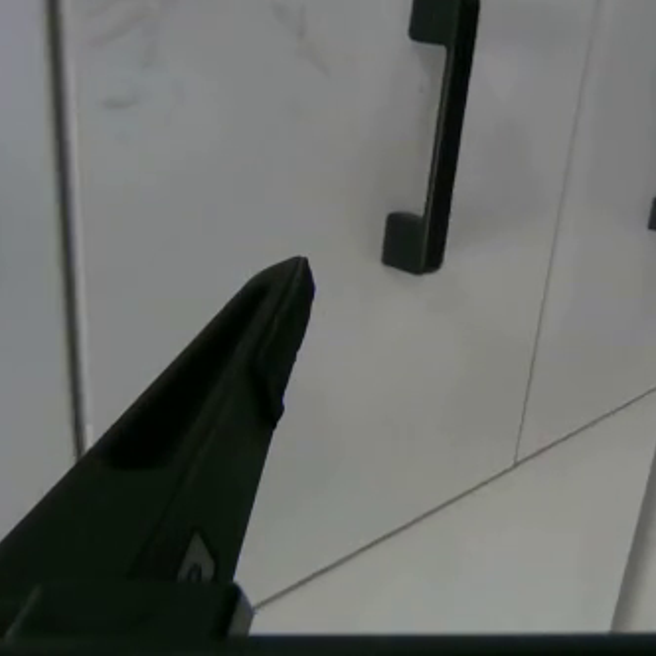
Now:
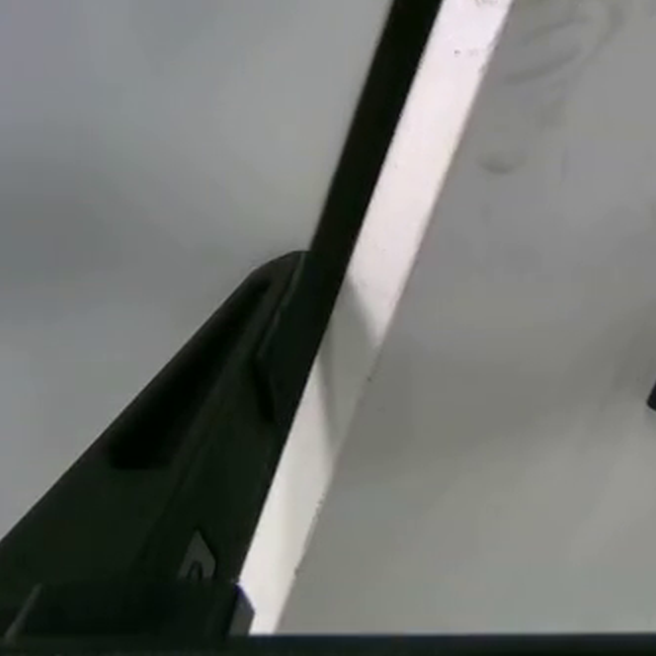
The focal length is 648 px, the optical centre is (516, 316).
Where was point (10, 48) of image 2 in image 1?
out of view
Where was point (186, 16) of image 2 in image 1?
out of view
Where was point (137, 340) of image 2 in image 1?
out of view
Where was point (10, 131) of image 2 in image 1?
out of view
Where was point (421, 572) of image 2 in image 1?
hidden
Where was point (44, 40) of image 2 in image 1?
out of view
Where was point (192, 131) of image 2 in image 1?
out of view
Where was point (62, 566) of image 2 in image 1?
on the gripper
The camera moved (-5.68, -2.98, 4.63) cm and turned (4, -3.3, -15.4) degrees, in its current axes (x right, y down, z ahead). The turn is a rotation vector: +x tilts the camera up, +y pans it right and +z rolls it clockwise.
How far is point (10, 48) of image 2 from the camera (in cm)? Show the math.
Match in image 1: out of view, so can't triangulate
Depth by eye ≈ 8.5 cm
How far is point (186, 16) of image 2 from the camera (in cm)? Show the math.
Match in image 1: out of view, so can't triangulate
Depth by eye ≈ 9.5 cm
